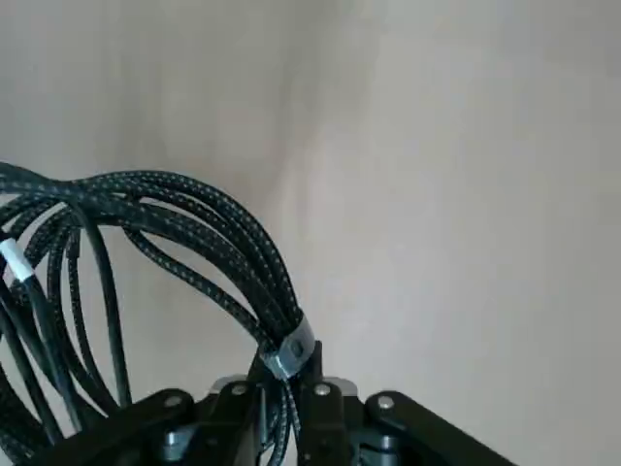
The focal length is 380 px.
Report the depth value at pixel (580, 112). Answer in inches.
11.6 inches
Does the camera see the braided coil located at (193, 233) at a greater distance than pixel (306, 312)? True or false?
False
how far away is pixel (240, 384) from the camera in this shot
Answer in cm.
11.1 centimetres
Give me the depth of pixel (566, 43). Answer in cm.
27.9 centimetres
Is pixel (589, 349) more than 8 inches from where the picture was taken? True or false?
True
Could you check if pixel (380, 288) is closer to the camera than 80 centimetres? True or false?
True
